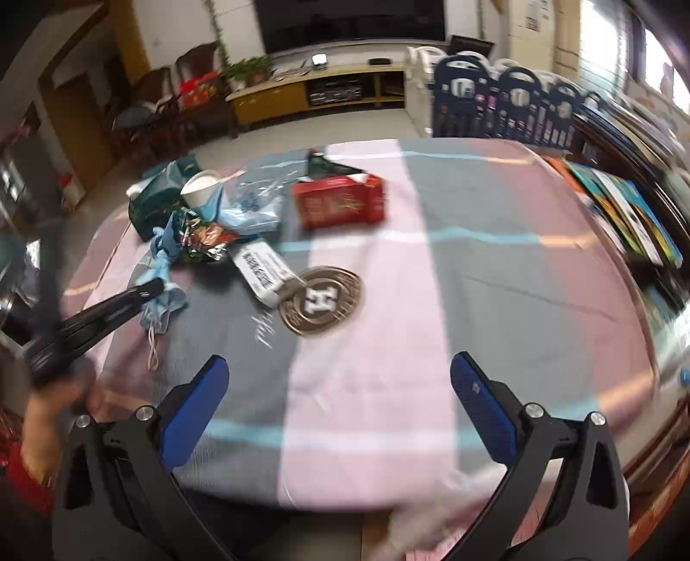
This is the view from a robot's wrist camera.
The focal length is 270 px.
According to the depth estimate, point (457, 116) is 46.3in from the camera.
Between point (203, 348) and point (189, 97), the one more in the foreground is point (203, 348).
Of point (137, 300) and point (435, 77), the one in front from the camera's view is point (137, 300).
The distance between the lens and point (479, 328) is 8.2in.
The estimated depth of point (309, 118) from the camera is 76.5in.
